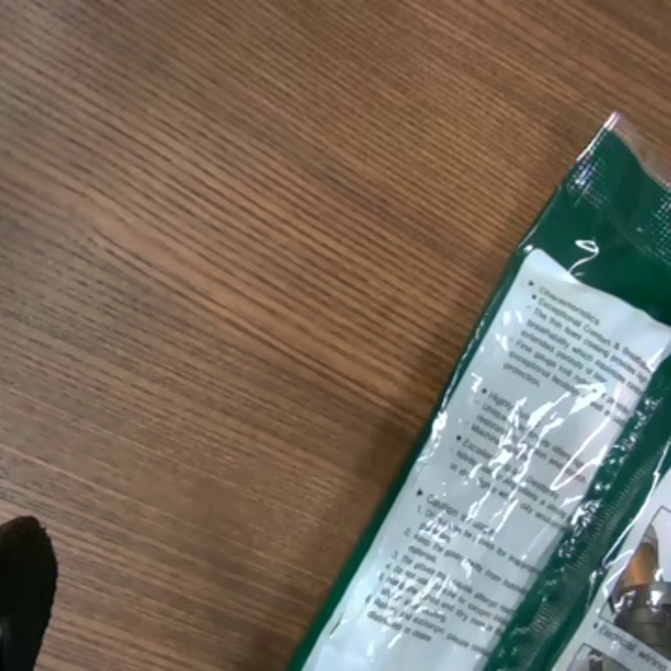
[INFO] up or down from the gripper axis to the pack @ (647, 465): down
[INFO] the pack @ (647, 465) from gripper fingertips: 120 millimeters
